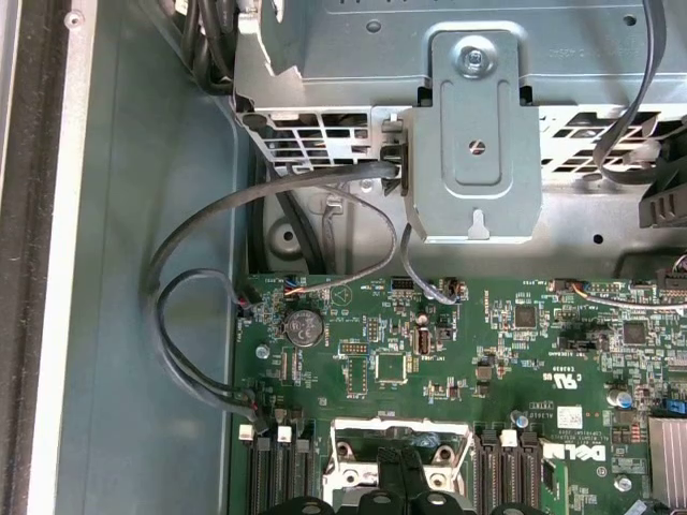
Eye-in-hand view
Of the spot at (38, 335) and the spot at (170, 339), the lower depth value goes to the spot at (38, 335).
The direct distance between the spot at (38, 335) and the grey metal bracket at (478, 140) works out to 153 millimetres.
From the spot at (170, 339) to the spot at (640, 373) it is 237 millimetres.
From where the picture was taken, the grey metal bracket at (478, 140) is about 164 millimetres away.
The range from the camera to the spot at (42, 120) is 102 millimetres.
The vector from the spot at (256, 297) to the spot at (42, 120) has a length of 145 millimetres.
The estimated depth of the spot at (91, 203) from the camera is 122 millimetres.
